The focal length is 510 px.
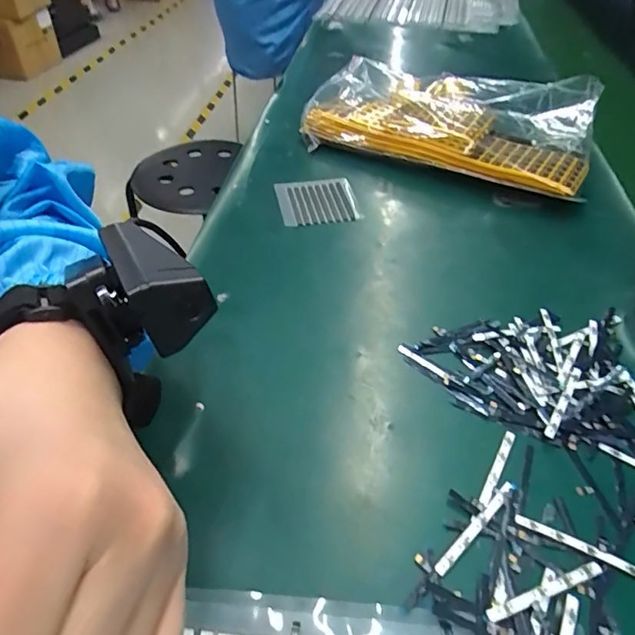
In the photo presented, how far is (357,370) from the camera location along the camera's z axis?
1.030ft

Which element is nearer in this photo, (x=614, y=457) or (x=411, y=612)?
(x=411, y=612)

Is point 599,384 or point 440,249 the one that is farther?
point 440,249

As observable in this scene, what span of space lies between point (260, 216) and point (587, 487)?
31.7 centimetres

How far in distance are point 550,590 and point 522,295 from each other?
20.1 centimetres

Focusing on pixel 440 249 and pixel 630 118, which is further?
pixel 630 118

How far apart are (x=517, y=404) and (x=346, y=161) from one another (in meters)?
0.327

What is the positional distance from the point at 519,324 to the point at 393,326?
81 mm

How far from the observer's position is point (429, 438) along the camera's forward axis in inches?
10.92

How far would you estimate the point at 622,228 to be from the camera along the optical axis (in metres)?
0.407

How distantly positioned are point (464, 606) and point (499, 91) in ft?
1.641

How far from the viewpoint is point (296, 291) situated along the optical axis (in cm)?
37.5

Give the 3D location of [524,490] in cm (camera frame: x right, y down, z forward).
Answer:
(10.4, 8.7, 25.5)

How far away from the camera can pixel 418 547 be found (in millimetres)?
234

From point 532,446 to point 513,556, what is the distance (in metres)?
0.064

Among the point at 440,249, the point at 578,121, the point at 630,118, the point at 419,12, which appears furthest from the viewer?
the point at 419,12

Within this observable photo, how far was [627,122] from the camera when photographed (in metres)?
0.940

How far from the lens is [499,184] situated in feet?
1.486

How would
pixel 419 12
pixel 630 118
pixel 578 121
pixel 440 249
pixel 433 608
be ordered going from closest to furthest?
pixel 433 608 < pixel 440 249 < pixel 578 121 < pixel 630 118 < pixel 419 12

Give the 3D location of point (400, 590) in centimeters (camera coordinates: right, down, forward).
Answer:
(3.7, 12.0, 22.2)

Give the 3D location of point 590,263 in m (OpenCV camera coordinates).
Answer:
(0.206, -0.041, 0.382)

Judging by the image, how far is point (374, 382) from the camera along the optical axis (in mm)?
306

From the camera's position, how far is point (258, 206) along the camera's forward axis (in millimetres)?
451
